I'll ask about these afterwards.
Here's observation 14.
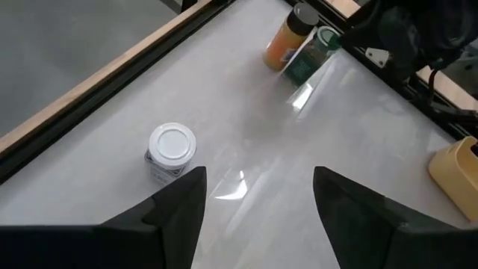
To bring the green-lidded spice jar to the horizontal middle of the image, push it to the left.
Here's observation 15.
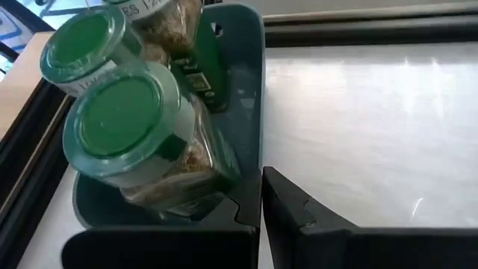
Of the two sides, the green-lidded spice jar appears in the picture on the left.
